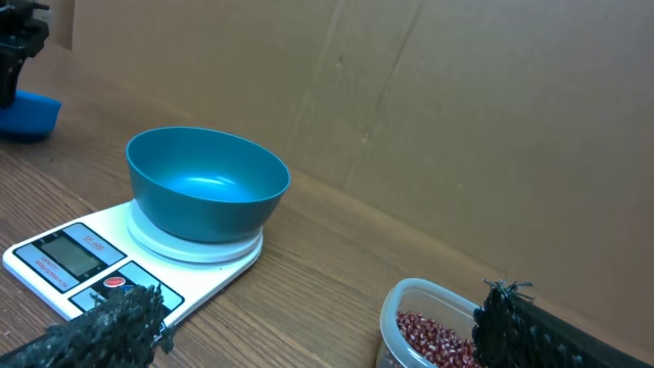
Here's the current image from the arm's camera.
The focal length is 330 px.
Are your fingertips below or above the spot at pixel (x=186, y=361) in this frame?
The fingertips appear above the spot at pixel (x=186, y=361) in the frame.
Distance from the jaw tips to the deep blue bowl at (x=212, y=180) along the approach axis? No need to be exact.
Around 31 centimeters to go.
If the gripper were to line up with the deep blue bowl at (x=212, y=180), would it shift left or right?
The deep blue bowl at (x=212, y=180)? left.
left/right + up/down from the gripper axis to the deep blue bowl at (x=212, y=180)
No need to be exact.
It's 14 centimeters left and 10 centimeters down.
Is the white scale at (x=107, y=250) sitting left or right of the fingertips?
The white scale? left.
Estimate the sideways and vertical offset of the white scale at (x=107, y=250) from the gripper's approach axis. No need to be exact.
You'd move 20 centimeters left and 11 centimeters down.
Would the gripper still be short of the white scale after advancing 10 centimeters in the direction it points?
Yes.
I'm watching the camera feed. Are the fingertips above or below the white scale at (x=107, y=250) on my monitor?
The fingertips appear below the white scale at (x=107, y=250) in the image.
